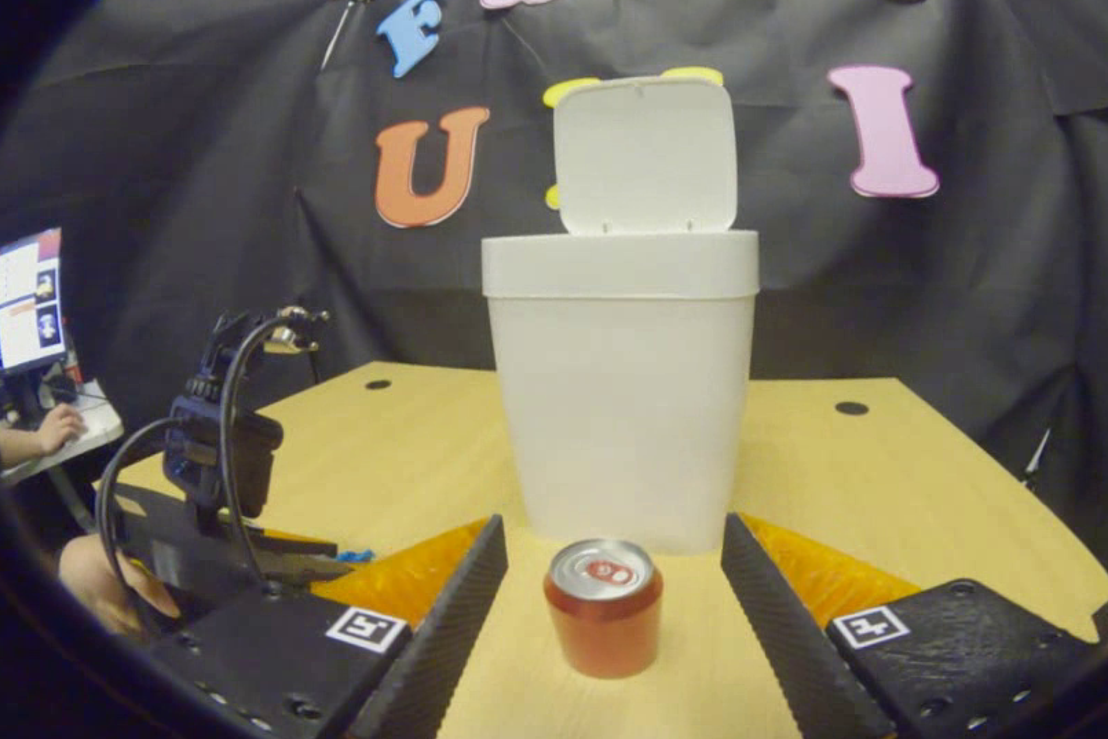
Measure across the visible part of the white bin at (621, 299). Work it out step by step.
Actual span ≈ 18.3 cm
Edges: (490, 315), (752, 315)
Span in pixels = 752 - 490 = 262 px
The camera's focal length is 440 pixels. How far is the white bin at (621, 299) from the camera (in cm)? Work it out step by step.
Depth = focal length × actual span / span in pixels = 440 × 18.3 / 262 = 30.7 cm
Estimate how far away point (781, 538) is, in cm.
11.9
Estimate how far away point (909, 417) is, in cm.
54.9
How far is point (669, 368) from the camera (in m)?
0.291
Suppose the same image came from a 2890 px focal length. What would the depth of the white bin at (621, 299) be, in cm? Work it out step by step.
Depth = focal length × actual span / span in pixels = 2890 × 18.3 / 262 = 201.9 cm
